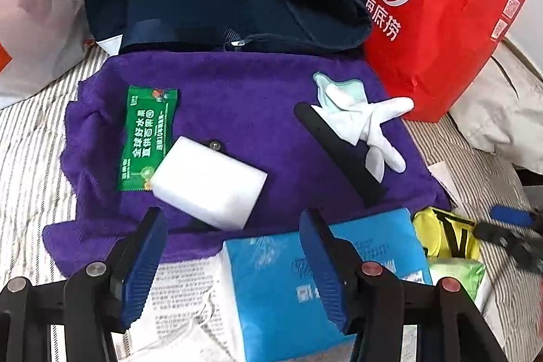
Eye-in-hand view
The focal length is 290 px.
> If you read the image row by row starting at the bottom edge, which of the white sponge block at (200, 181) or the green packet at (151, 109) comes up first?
the white sponge block
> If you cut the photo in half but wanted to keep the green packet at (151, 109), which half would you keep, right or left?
left
